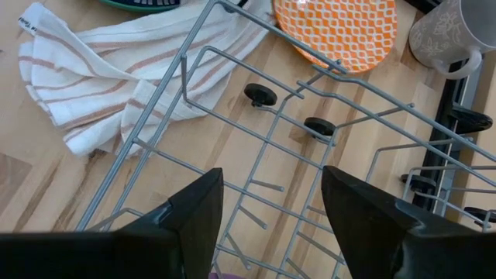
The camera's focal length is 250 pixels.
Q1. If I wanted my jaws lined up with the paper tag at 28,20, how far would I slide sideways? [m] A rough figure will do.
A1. left by 0.27m

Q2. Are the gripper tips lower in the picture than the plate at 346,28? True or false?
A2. true

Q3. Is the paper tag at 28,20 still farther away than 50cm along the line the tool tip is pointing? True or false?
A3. false

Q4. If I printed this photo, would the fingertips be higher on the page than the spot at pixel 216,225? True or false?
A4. true

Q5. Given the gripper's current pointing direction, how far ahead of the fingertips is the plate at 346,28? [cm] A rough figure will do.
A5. roughly 35cm

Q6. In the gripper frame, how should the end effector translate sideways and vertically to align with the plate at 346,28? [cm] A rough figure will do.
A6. right by 15cm, up by 8cm

